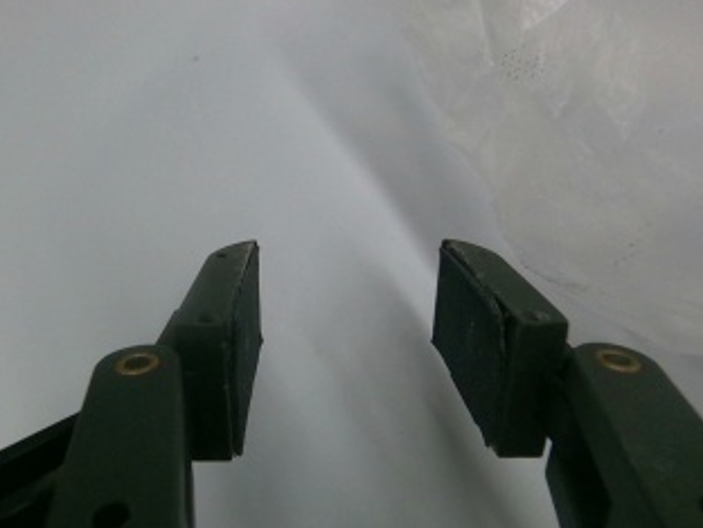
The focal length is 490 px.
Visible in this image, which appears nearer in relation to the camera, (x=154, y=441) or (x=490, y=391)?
(x=154, y=441)

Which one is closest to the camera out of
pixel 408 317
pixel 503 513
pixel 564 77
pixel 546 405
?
pixel 546 405

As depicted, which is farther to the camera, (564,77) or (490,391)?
(564,77)

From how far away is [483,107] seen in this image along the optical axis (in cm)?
15.9

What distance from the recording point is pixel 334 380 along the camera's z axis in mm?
125

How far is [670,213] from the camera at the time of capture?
0.442ft

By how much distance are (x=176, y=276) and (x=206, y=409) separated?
7.9 cm

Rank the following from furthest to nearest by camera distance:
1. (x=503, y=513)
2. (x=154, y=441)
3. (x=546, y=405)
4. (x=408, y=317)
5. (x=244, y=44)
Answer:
(x=244, y=44), (x=408, y=317), (x=503, y=513), (x=546, y=405), (x=154, y=441)

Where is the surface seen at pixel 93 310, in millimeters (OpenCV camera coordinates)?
(-78, 14, 142)

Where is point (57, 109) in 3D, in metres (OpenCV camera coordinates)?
(-0.115, -0.061, 0.184)

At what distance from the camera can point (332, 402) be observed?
123mm

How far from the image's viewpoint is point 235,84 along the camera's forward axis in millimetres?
177

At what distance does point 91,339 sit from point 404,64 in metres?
0.135

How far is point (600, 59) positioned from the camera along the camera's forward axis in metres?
0.159

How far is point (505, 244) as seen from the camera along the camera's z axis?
0.137m

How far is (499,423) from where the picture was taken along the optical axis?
0.082 metres

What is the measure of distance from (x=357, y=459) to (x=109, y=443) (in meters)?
0.073

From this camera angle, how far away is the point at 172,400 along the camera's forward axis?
0.199 ft

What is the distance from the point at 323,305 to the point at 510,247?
2.10 inches

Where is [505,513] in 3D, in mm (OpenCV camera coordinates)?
(33, 54, 108)

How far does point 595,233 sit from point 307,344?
0.271ft

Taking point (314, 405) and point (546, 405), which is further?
point (314, 405)

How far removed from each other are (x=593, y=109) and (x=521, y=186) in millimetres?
36
